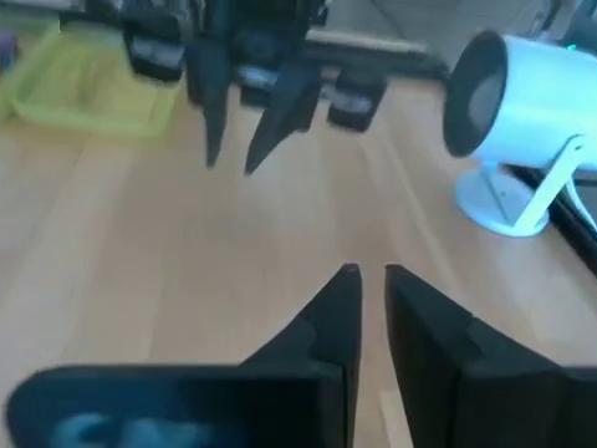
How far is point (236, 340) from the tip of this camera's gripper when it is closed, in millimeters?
176

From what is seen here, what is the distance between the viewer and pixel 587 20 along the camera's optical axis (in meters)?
2.878

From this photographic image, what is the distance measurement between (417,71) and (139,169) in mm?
478

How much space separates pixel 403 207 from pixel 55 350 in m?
0.296

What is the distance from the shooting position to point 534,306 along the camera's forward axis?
12.44 inches

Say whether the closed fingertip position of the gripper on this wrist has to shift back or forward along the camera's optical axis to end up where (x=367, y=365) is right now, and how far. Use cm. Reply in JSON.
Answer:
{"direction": "forward", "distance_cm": 15.4}

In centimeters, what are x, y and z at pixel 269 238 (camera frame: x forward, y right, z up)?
(33.6, -2.3, -1.2)

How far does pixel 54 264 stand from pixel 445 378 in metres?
0.295

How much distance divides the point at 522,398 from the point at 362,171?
1.287 feet

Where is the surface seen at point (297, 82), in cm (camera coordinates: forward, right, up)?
(26.4, 0.0, 9.2)

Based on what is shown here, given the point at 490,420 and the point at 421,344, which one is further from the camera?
the point at 421,344

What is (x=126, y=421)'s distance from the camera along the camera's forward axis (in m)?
0.037

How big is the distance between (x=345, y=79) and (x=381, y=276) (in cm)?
15.3

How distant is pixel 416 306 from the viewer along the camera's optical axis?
7.9 cm

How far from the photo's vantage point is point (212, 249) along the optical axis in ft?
1.047

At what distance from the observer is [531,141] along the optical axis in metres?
0.317

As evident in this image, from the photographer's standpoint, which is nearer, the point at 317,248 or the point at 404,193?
the point at 317,248

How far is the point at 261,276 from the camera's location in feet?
1.001

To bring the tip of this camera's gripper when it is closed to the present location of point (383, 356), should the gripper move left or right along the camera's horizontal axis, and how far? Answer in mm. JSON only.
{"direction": "right", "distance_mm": 37}

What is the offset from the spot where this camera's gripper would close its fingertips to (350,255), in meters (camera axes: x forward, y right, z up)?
(0.226, 0.023, -0.008)

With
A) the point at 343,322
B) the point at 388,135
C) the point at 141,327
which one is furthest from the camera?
the point at 388,135

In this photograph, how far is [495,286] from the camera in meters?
0.327

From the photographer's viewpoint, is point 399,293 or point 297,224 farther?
point 297,224

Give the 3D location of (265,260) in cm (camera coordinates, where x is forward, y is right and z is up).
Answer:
(31.7, -2.5, -2.8)

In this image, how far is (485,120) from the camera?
332 mm

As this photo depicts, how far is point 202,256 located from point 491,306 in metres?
0.230

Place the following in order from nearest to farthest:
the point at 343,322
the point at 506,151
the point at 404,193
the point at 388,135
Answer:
the point at 343,322 < the point at 506,151 < the point at 404,193 < the point at 388,135
